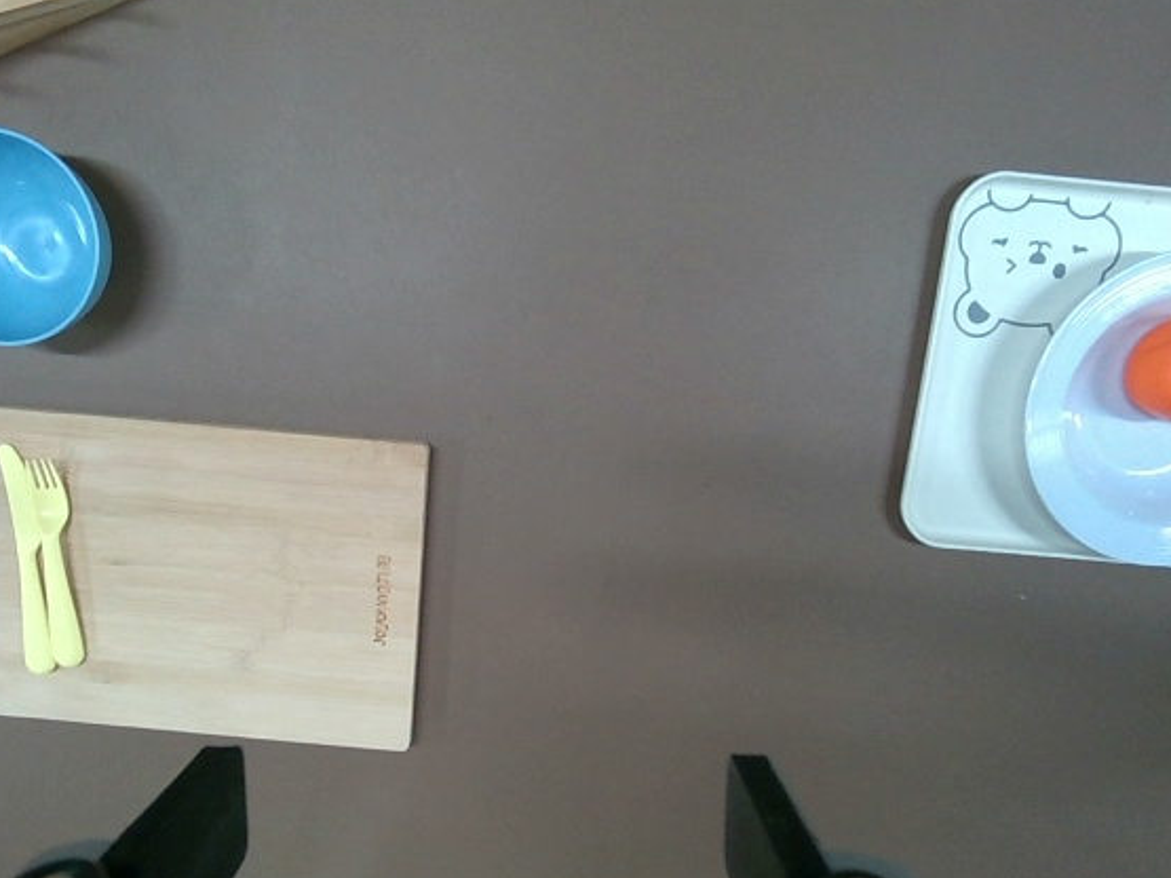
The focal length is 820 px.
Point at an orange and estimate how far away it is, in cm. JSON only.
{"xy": [1167, 364], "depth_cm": 54.1}
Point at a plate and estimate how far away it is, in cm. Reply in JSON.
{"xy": [1119, 471], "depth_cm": 59.9}
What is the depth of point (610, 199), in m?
0.565
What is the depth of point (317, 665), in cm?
61.3
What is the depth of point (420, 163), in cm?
55.9
